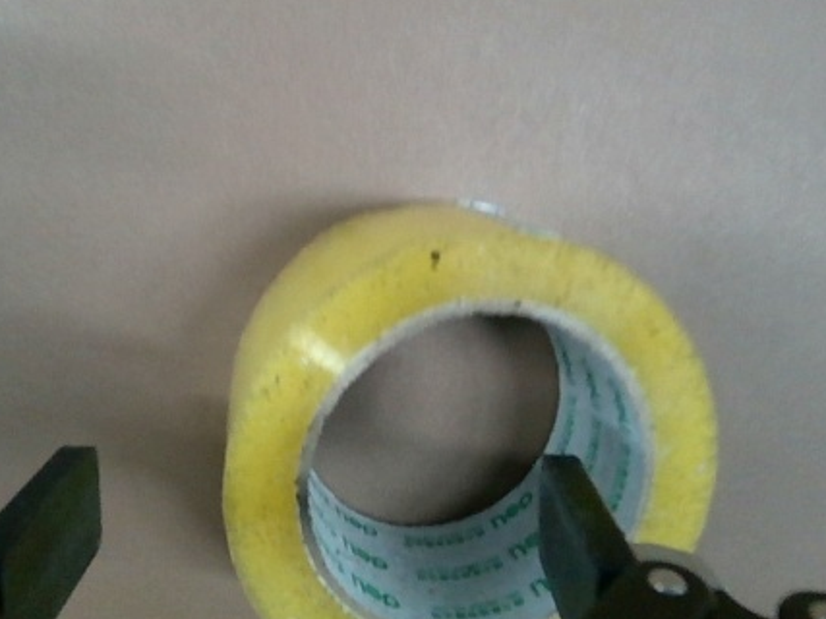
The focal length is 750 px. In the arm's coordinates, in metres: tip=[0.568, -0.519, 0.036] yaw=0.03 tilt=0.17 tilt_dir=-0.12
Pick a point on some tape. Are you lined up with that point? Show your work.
Tape: pixel (351, 589)
Where the gripper would land: (320, 494)
Error right in the image ≈ 0.006 m
Error up in the image ≈ -0.024 m
Image right, in the arm's axes = (cos(yaw), sin(yaw)) = (cos(0.03), sin(0.03)) = (1.000, 0.030)
Image up, in the arm's axes = (-sin(yaw), cos(yaw)) = (-0.030, 1.000)
Move = error right × image right + error up × image up = 0.006 × (1.000, 0.030) + (-0.024) × (-0.030, 1.000) = (0.007, -0.024) m
New position = tip + move = (0.568, -0.519) + (0.007, -0.024) = (0.575, -0.543) m
Length of the move = √(0.007² + (-0.024)²) = 0.025 m
Lined up (within 0.02 m)? 0.025 ≥ 0.02, so no
